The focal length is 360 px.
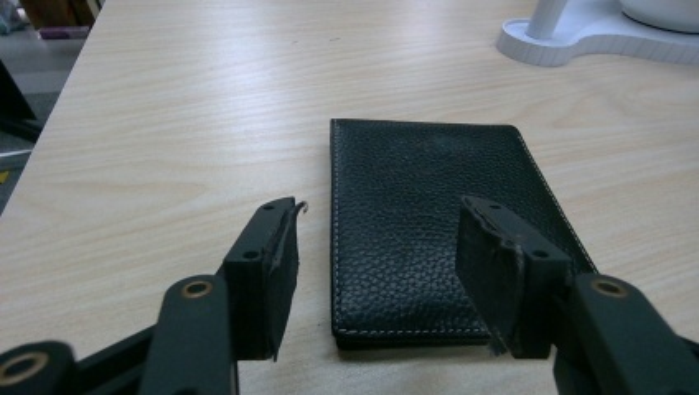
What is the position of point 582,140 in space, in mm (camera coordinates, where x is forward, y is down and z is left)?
(211, -34, -138)

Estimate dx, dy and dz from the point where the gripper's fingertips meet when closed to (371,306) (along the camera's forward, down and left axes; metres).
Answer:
(0.003, 0.028, 0.002)

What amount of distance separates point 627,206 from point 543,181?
1.80 inches

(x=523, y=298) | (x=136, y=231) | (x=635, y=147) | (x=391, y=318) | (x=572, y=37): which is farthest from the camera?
(x=572, y=37)

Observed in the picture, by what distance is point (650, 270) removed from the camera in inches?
5.75

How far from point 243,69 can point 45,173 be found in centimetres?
13.1

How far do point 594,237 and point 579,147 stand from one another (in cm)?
7.2

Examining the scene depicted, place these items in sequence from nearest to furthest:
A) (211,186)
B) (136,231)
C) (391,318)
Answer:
1. (391,318)
2. (136,231)
3. (211,186)

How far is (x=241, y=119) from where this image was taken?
0.202 metres

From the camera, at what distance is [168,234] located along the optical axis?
142 millimetres

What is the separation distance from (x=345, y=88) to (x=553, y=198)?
0.141m

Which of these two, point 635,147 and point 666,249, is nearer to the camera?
point 666,249

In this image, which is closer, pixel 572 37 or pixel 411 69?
pixel 411 69

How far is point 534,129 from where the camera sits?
0.217 metres

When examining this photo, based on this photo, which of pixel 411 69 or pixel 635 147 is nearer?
pixel 635 147

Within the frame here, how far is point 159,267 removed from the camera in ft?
0.432

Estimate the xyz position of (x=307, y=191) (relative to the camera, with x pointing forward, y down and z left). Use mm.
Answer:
(165, -3, 19)

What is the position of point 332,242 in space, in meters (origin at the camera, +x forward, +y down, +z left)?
(0.135, 0.017, 0.007)

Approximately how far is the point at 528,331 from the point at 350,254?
0.232ft

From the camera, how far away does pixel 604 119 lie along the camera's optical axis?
0.231 metres

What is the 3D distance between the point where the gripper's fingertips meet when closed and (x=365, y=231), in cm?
2.2

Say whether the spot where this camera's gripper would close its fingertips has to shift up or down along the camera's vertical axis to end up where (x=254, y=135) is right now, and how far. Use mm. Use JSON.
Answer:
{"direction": "up", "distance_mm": 41}

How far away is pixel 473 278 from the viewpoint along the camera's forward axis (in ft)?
0.290

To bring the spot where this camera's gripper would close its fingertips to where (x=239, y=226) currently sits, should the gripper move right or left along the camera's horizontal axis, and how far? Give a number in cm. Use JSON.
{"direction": "left", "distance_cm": 5.5}

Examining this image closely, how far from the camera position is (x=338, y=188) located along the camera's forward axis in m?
0.154

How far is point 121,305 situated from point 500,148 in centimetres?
17.7

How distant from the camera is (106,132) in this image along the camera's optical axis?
186 mm
